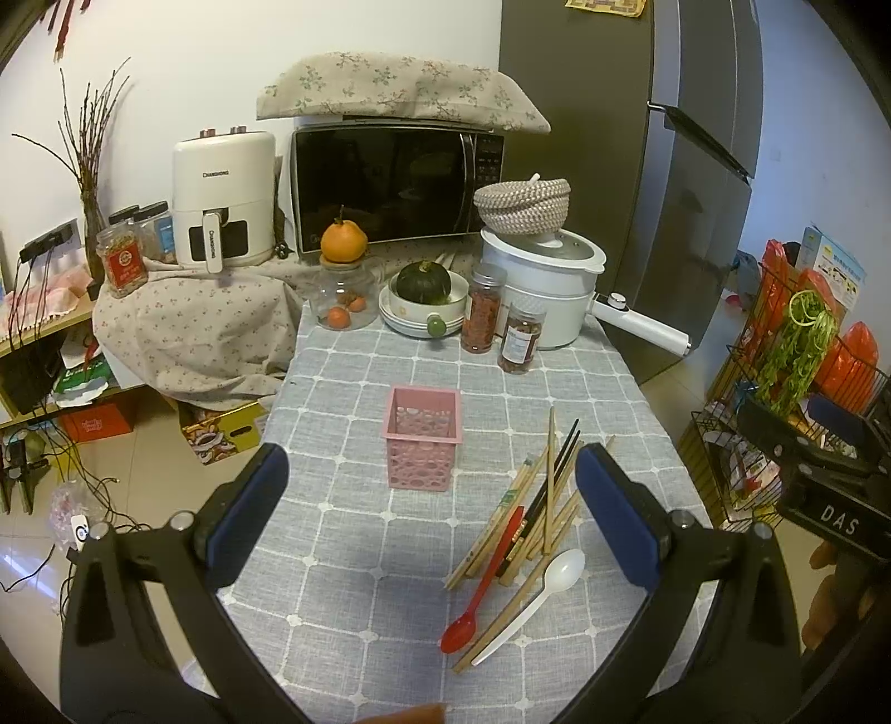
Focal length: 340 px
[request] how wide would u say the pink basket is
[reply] 7.4 centimetres
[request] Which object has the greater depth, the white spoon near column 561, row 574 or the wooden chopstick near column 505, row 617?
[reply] the white spoon
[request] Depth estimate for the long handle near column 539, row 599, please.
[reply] 26.0 centimetres
